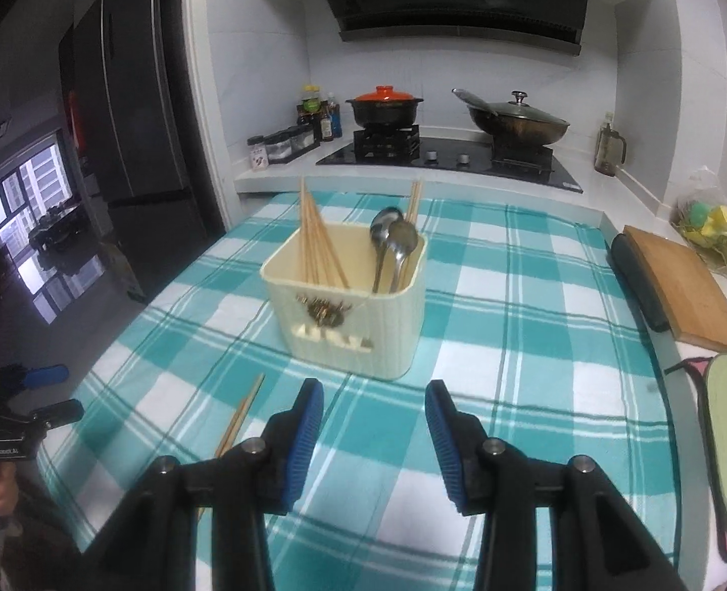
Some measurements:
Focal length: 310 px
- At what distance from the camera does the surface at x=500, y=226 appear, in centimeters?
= 59.1
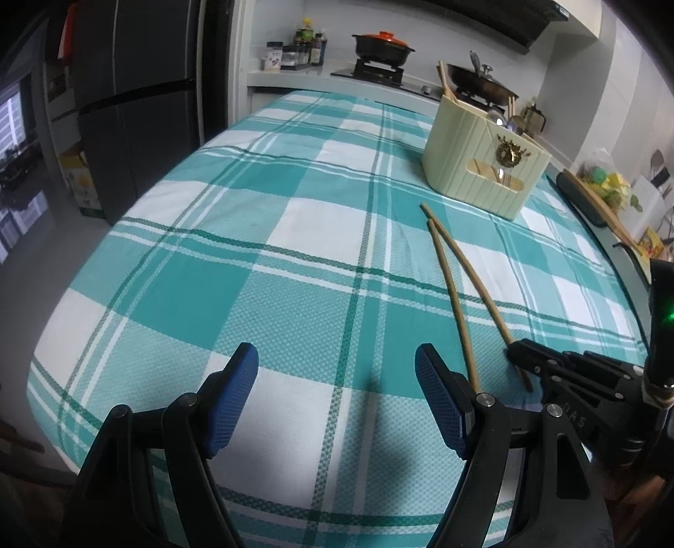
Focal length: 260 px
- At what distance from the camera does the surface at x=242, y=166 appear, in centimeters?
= 28.4
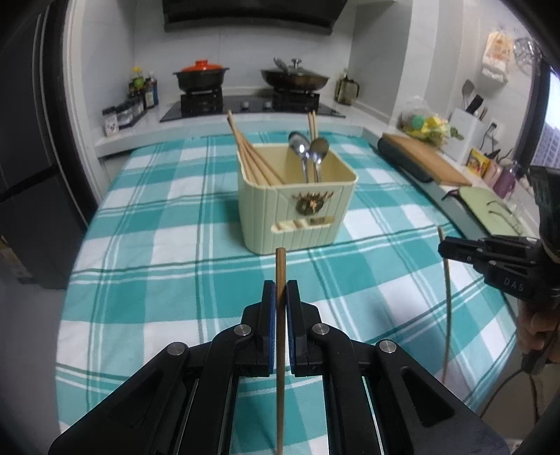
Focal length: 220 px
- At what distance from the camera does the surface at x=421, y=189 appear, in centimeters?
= 54.8
